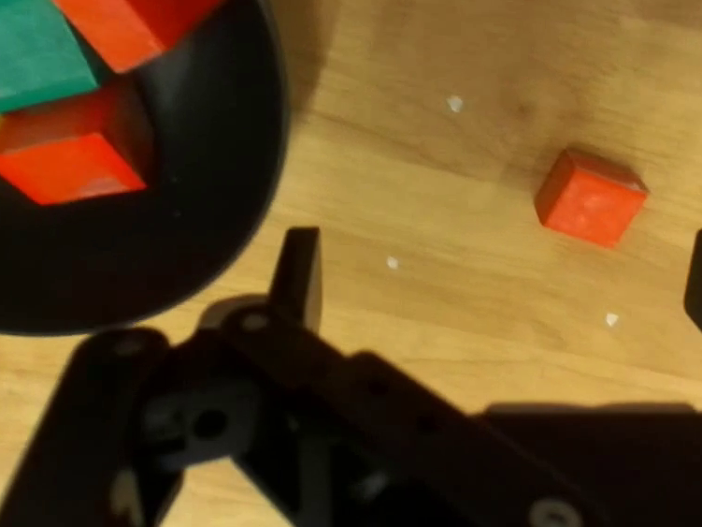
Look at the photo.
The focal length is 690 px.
Prompt: nearer the camera? the cubes or the red cube
Response: the cubes

Prompt: Not the length, the width: how wide is the red cube (centimeters)?
Response: 3.7 cm

Prompt: What's the distance to the black bowl from the camera position (centimeters)?
Response: 23.6 cm

